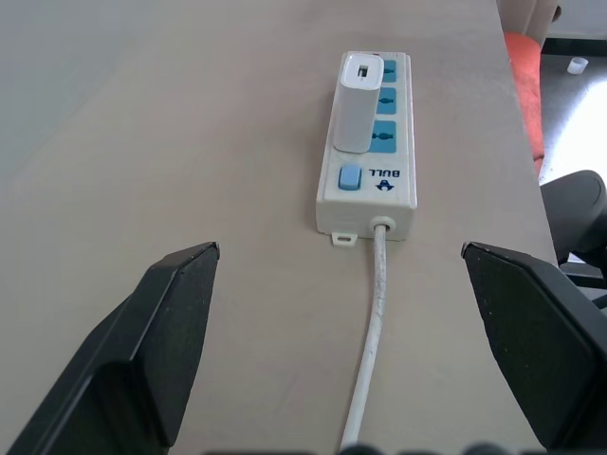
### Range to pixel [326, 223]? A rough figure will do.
Approximately 0.24 m

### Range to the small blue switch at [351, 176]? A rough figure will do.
Approximately 0.22 m

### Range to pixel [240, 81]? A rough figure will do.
Approximately 0.37 m

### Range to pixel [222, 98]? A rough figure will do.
Approximately 0.35 m

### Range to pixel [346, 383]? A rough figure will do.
Approximately 0.19 m

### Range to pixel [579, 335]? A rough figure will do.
Approximately 0.06 m

